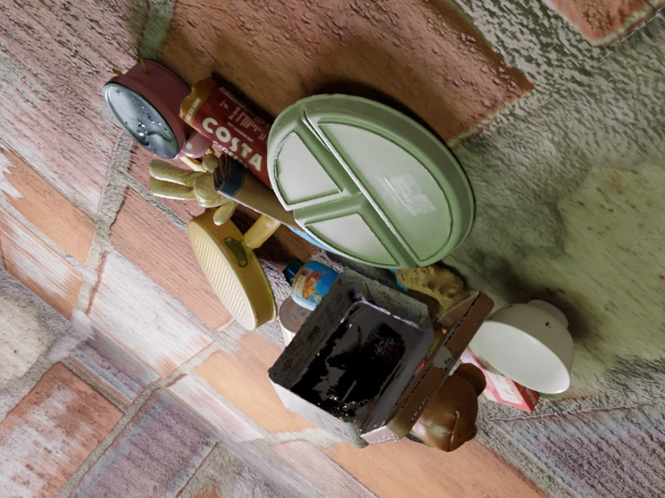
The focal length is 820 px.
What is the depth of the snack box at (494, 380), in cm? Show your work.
Opposite edges: (460, 360), (534, 409)
Actual span ≈ 11.3 cm
Apparent span = √((534 − 460)² + (409 − 360)²) = 89 px
Distance from the camera = focal length × actual span ÷ apparent span = 820 × 11.3 ÷ 89 = 104.1 cm
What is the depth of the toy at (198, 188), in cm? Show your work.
Opposite edges: (150, 162), (237, 204)
Actual span ≈ 12.1 cm
Apparent span = √((237 − 150)² + (204 − 162)²) = 97 px
Distance from the camera = focal length × actual span ÷ apparent span = 820 × 12.1 ÷ 97 = 102.3 cm
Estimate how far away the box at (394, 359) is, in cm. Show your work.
Opposite edges: (470, 295), (366, 446)
Actual span ≈ 20.7 cm
Apparent span = √((470 − 366)² + (446 − 295)²) = 183 px
Distance from the camera = focal length × actual span ÷ apparent span = 820 × 20.7 ÷ 183 = 92.8 cm
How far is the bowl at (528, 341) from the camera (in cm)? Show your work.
Opposite edges: (469, 347), (574, 347)
Actual span ≈ 11.3 cm
Apparent span = 574 − 469 = 105 px
Distance from the camera = focal length × actual span ÷ apparent span = 820 × 11.3 ÷ 105 = 88.2 cm
